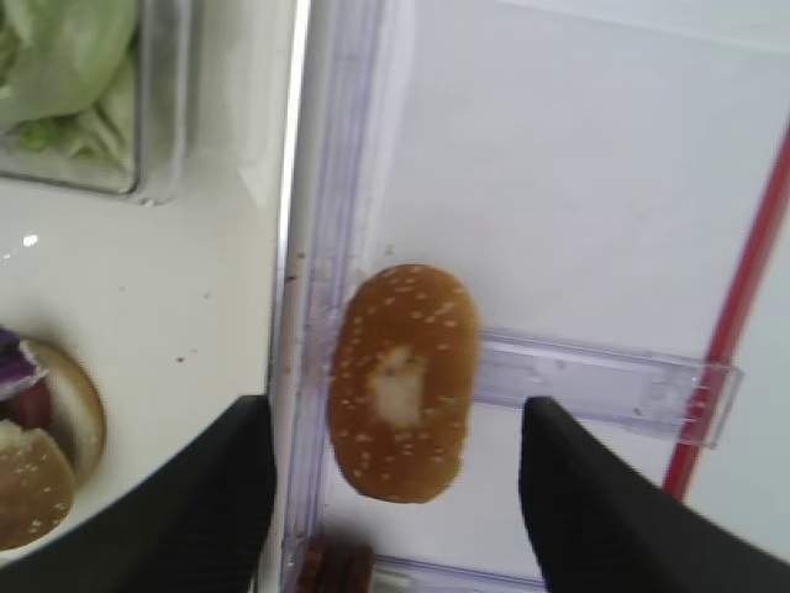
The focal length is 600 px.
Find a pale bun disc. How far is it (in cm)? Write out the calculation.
Position in the image: (404, 365)
Opposite edges: (386, 499), (418, 264)
Size in pixels = √((418 − 386)² + (499 − 264)²) = 237 px
True size ≈ 8.0 cm
Depth = focal length × true size / size in pixels = 600 × 8.0 / 237 = 20.3 cm
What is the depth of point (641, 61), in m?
0.22
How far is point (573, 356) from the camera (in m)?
0.26
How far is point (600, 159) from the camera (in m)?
0.23
